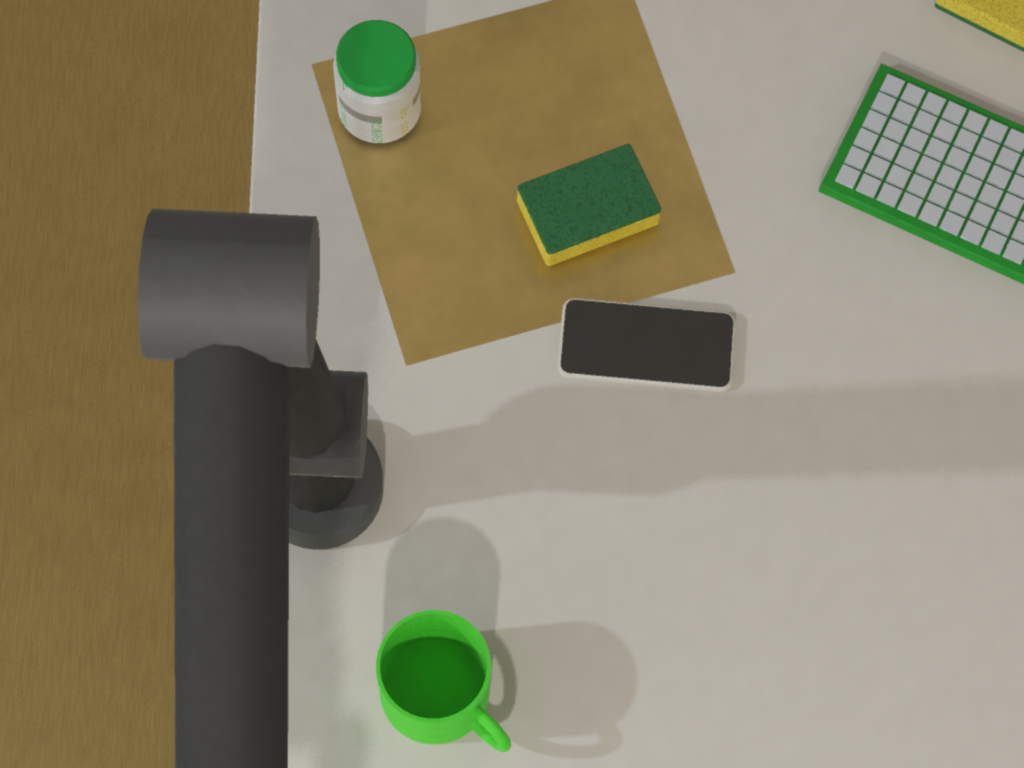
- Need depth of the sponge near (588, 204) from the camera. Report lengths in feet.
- 6.4 feet.
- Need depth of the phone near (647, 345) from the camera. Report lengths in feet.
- 6.3 feet.
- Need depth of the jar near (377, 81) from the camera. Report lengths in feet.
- 6.2 feet.
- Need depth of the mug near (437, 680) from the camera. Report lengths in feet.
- 6.0 feet.
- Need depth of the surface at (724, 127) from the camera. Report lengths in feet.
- 6.6 feet.
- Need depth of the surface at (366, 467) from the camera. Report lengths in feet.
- 6.1 feet.
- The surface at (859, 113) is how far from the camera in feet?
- 6.5 feet.
